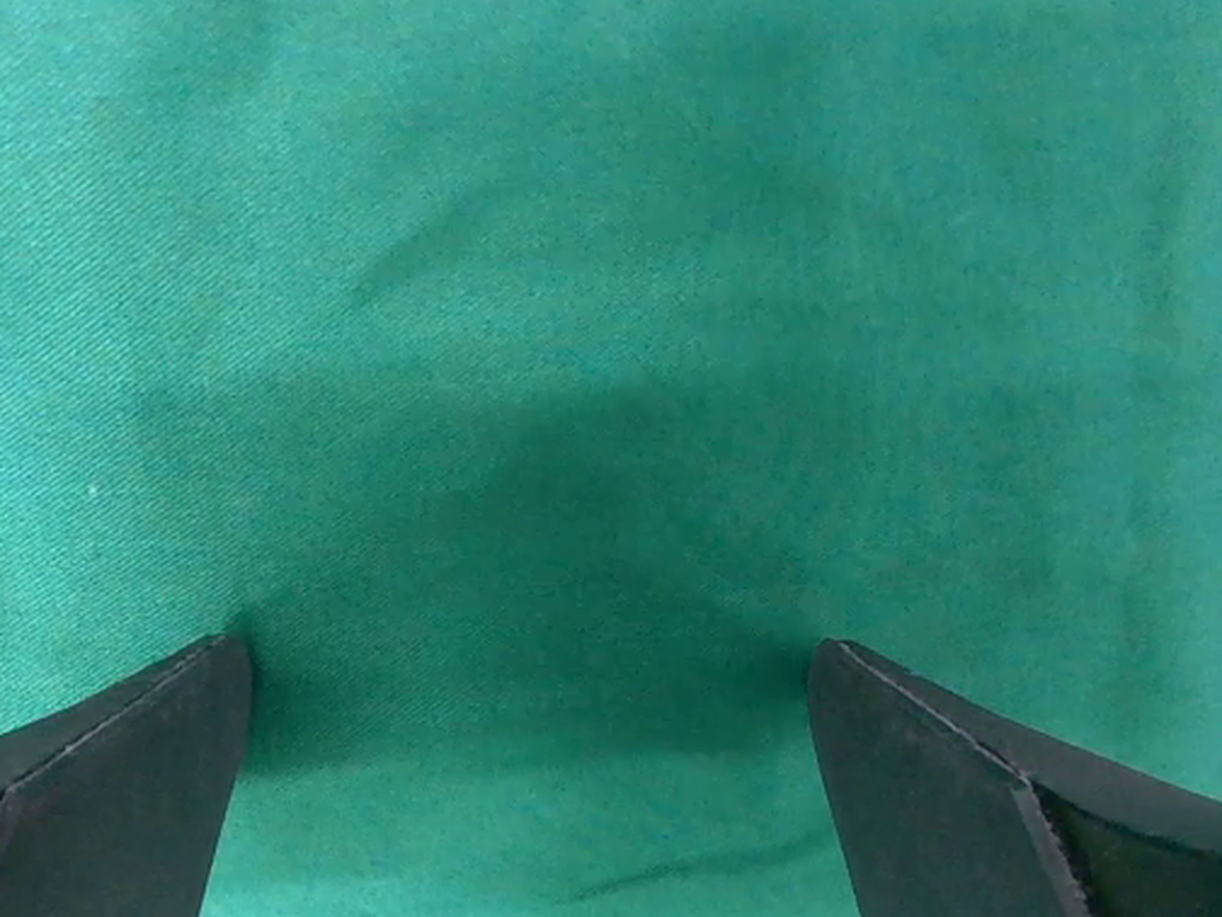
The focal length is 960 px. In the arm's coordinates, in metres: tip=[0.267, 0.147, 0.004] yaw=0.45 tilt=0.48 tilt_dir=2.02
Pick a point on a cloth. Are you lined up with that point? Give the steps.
Cloth: at (544, 335)
Going straight down, the gripper lands at: (512, 640)
Offset right in the image ≈ 0.004 m
Offset up in the image ≈ 0.048 m
Image right, in the arm's axes = (cos(yaw), sin(yaw)) = (cos(0.45), sin(0.45)) = (0.900, 0.435)
Image up, in the arm's axes = (-sin(yaw), cos(yaw)) = (-0.435, 0.900)
Move = offset right × image right + offset up × image up = 0.004 × (0.900, 0.435) + 0.048 × (-0.435, 0.900) = (-0.017, 0.045) m
Goal = tip + move = (0.267, 0.147) + (-0.017, 0.045) = (0.250, 0.192) m
Length of the move = √((-0.017)² + 0.045²) = 0.048 m
Lined up (within 0.02 m)? 0.048 ≥ 0.02, so no
